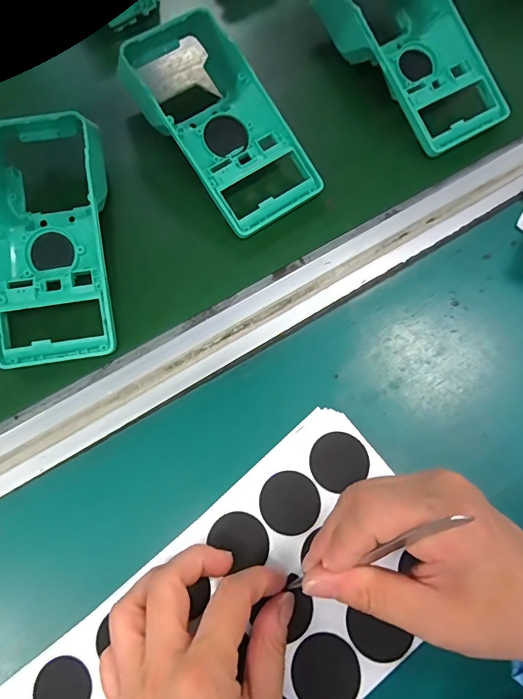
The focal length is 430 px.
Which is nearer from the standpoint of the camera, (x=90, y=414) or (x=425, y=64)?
(x=90, y=414)

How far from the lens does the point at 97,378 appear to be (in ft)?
0.957

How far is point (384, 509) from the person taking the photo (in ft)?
0.525

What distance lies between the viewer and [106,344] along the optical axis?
11.34 inches

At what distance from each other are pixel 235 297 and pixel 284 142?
0.129 m

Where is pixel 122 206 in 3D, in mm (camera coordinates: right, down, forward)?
(-113, -115, 342)

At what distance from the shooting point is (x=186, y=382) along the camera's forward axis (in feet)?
0.929

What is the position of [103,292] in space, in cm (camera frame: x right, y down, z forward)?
(-10.8, -3.9, 28.8)

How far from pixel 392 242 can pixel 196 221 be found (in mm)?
150

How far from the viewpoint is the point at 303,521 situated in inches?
9.63

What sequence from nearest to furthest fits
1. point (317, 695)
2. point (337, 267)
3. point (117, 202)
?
point (317, 695), point (337, 267), point (117, 202)

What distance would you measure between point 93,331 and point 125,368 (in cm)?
3.3

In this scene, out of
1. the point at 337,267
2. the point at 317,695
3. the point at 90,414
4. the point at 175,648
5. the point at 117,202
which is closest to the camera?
the point at 175,648

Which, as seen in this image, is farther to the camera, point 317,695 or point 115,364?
point 115,364

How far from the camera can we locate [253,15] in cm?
41.7

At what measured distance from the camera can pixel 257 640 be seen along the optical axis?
0.678 feet

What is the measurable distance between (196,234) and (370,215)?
0.139m

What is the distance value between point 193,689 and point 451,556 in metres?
0.113

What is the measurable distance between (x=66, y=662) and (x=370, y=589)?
6.49 inches

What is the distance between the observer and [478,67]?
357 millimetres

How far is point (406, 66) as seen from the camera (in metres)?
0.367

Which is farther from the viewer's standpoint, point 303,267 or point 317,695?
point 303,267

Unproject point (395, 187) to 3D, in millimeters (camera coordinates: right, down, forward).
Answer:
(110, -133, 355)
